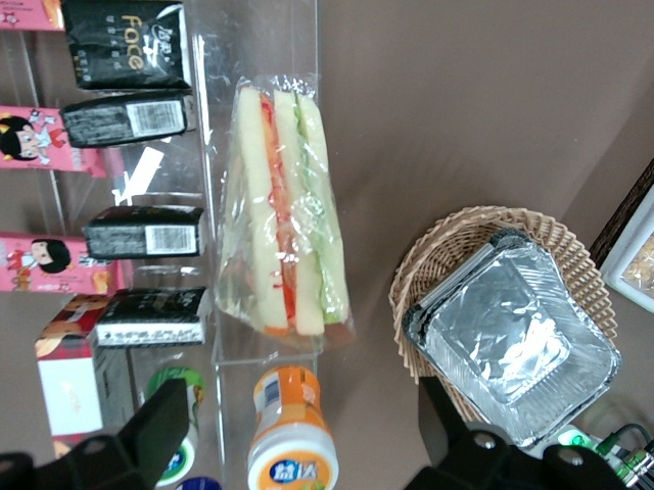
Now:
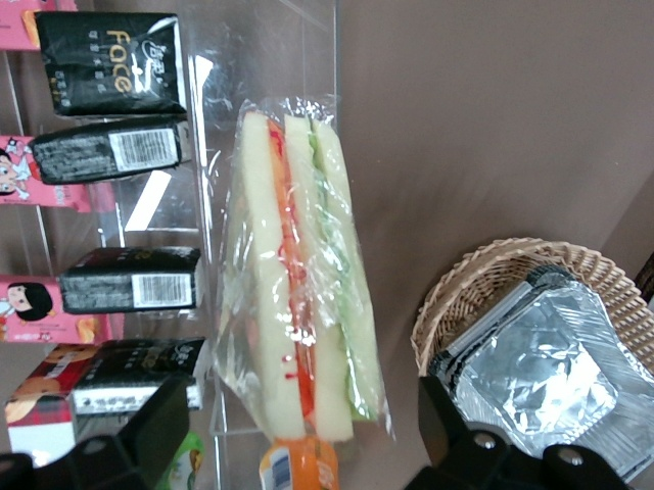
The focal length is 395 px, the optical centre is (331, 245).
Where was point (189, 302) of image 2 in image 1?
[193, 250]
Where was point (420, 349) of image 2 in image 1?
[396, 304]
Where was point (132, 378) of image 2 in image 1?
[145, 316]
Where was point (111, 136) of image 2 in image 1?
[128, 106]
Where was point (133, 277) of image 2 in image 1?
[146, 228]
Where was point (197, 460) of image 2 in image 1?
[200, 394]
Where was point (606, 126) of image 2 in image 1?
[566, 105]
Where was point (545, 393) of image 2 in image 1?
[506, 345]
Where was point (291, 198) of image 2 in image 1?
[279, 157]
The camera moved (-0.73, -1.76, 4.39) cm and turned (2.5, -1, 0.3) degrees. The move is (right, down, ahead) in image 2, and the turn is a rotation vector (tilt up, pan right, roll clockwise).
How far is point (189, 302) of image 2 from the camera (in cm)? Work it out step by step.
Match in image 1: (193, 250)
Lens distortion: small
Corrected for the turn = (193, 250) rotated by (-2.5, 1, -0.3) degrees = (201, 268)
Disparity in y = 268 - 302 = -34 px
Pixels from centre = 268 - 245 = 23 px
Depth = (focal length × move down - pixels from centre × move ahead) / disparity = (395 × (-1.76) - 23 × 4.39) / (-34) = (-695.2 - 100.97) / (-34) = -796.17 / (-34) = 23.4 cm
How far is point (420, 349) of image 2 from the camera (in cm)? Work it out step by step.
Match in image 1: (396, 304)
Lens distortion: small
Corrected for the turn = (396, 304) rotated by (-2.5, 1, -0.3) degrees = (404, 322)
Disparity in y = 322 - 349 = -27 px
Pixels from centre = 322 - 245 = 77 px
Depth = (focal length × move down - pixels from centre × move ahead) / disparity = (395 × (-1.76) - 77 × 4.39) / (-27) = (-695.2 - 338.03) / (-27) = -1033.23 / (-27) = 38.3 cm
